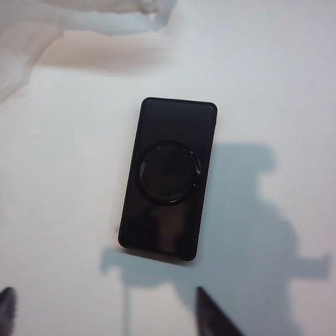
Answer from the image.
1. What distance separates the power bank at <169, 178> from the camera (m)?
0.279 m
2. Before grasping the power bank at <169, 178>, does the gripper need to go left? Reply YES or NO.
NO
